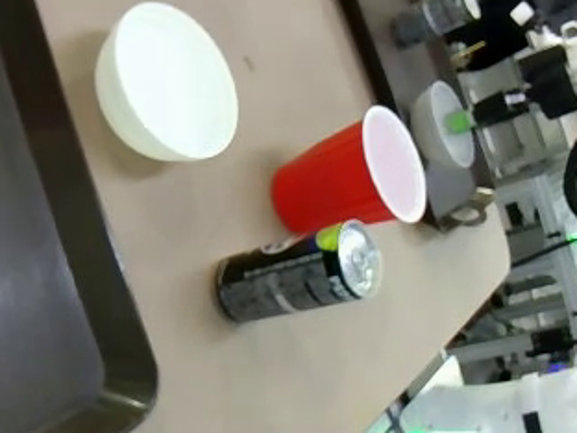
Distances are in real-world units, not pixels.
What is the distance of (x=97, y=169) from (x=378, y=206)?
199 millimetres

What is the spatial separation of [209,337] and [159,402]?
6.6 cm

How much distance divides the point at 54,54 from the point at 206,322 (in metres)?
0.21

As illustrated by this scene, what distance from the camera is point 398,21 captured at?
86.6cm

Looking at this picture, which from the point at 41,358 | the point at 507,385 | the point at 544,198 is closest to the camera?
the point at 41,358

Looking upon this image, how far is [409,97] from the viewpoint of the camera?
0.84 meters

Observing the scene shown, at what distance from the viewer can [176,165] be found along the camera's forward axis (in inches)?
18.84

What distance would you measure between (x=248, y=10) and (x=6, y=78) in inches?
11.47

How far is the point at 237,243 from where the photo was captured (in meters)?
0.51

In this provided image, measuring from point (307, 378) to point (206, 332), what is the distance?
0.13 m

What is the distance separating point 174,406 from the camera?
1.392ft

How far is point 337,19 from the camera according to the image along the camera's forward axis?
2.522 feet

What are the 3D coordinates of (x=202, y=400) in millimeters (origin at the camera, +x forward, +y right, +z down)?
(445, -58, 126)

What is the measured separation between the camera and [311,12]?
0.72 m

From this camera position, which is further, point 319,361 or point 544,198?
point 544,198

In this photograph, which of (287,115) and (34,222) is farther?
(287,115)

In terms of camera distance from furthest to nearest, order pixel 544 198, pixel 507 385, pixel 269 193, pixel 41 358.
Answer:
pixel 544 198
pixel 507 385
pixel 269 193
pixel 41 358

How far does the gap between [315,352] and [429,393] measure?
0.52 meters

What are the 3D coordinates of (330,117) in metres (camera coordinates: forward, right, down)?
(0.680, 0.043, -0.101)

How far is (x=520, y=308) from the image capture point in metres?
2.59

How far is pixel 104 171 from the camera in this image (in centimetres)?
42.3

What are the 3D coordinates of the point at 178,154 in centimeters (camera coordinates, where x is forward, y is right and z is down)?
(42.0, -6.9, -3.9)

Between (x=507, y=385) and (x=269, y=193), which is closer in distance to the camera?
(x=269, y=193)
